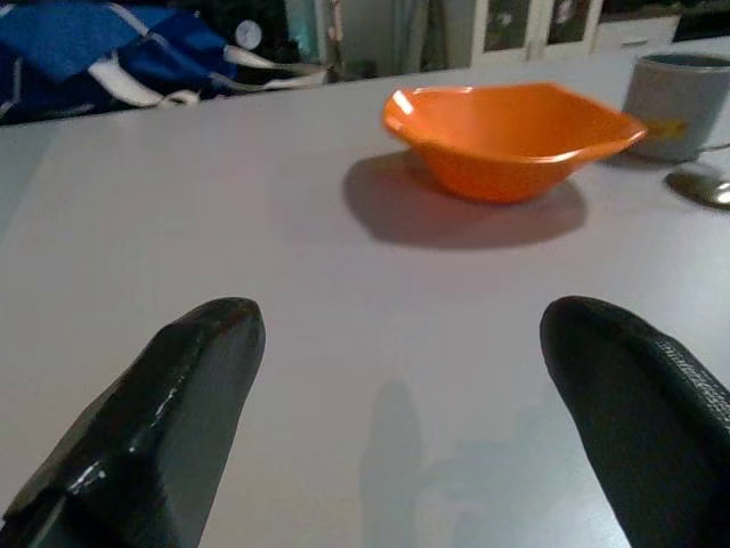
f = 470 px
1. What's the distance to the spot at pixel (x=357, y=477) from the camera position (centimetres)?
16.9 centimetres
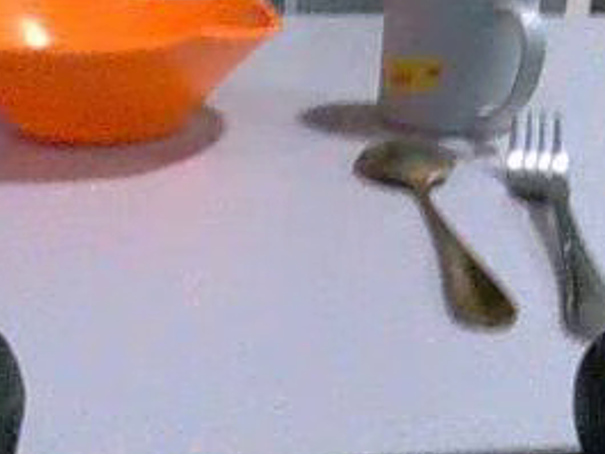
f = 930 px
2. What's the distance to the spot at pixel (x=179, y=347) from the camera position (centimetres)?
24.9 centimetres
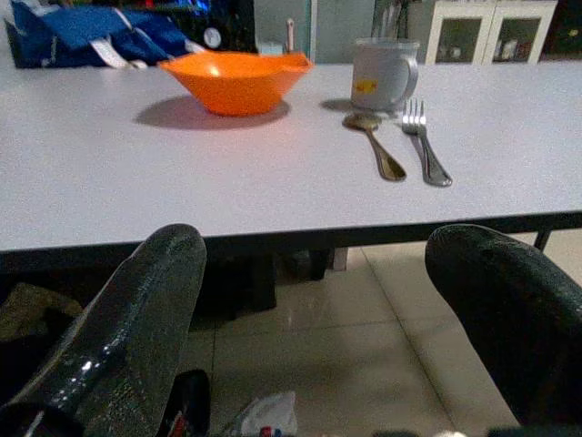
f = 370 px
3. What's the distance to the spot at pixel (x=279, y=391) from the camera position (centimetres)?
87.0 centimetres
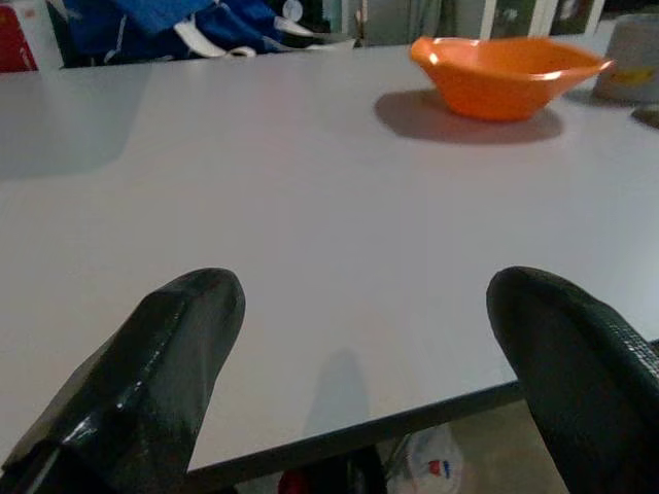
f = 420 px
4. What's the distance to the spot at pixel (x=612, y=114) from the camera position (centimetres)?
42.9 centimetres
